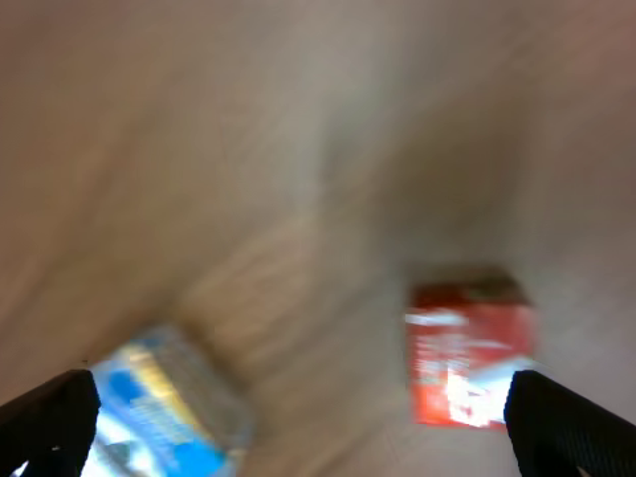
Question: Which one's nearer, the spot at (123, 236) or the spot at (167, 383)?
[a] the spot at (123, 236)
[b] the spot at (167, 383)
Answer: b

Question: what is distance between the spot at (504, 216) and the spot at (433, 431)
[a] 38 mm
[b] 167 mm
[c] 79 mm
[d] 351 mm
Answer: b

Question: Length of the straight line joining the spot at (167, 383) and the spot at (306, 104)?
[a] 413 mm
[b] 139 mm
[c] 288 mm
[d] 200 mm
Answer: d

